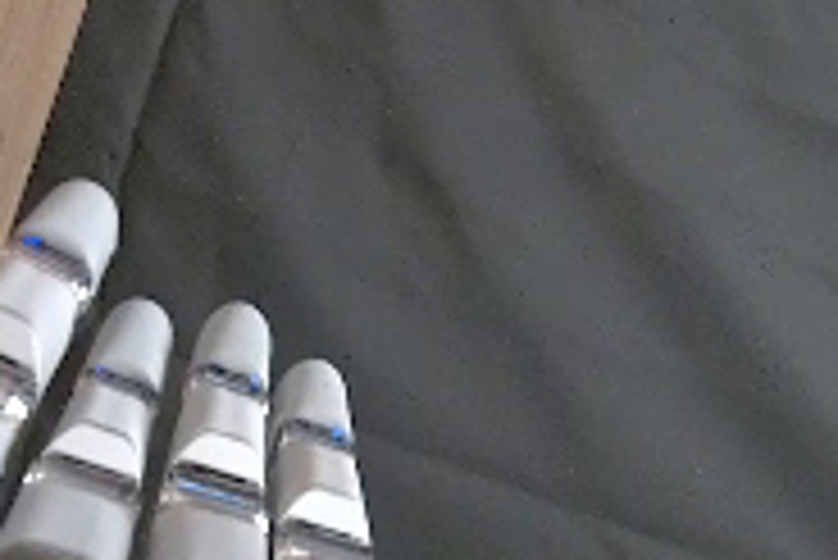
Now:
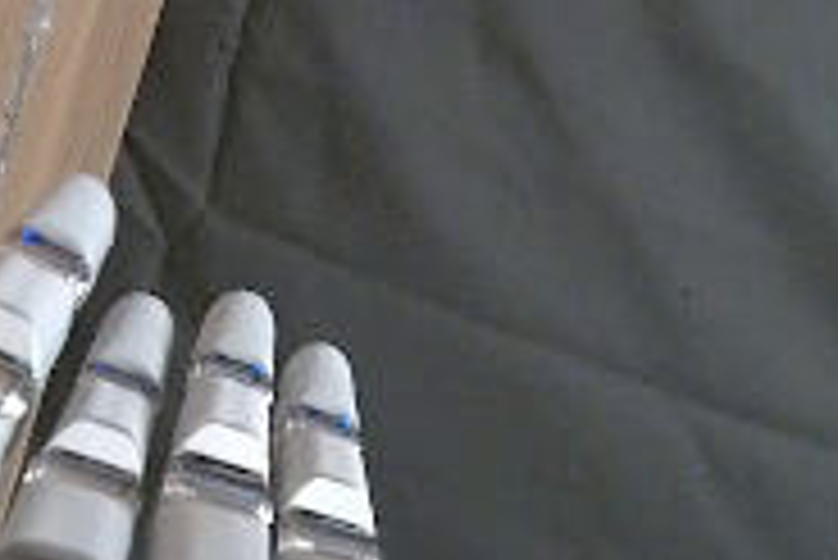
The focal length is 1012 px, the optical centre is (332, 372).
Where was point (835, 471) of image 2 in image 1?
out of view
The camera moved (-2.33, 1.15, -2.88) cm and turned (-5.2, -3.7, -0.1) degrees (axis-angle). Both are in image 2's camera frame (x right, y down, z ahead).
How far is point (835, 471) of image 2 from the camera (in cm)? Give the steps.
Match in image 1: out of view, so can't triangulate
Depth ≈ 74.2 cm
